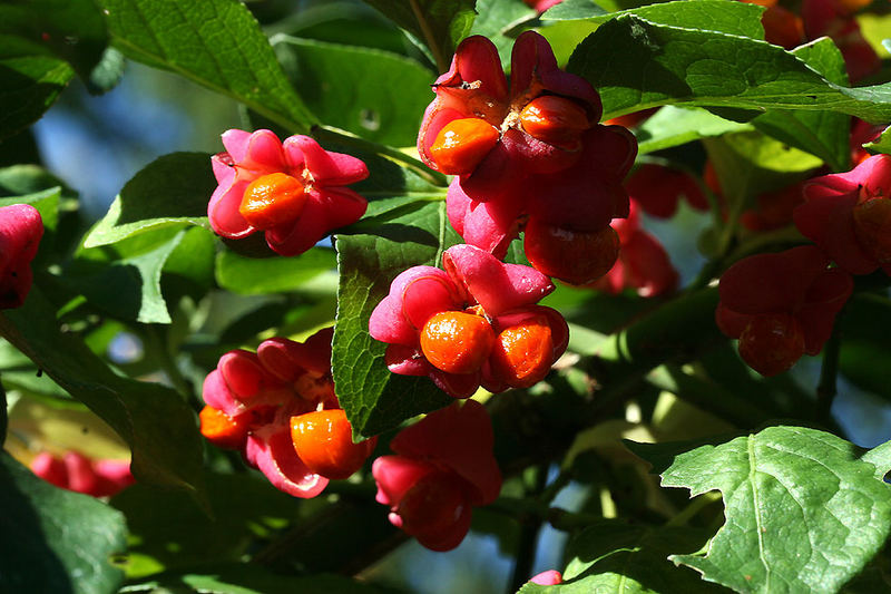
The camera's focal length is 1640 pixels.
Going straight from the glossy orange seed @ [570, 251] to the green leaf @ [356, 307] covers 2.1cm.
Seen from the camera, the glossy orange seed @ [570, 251] lies at a depth of 15.1cm.
The distance from the camera to the green leaf @ [356, 307] comes out to 15.4cm.
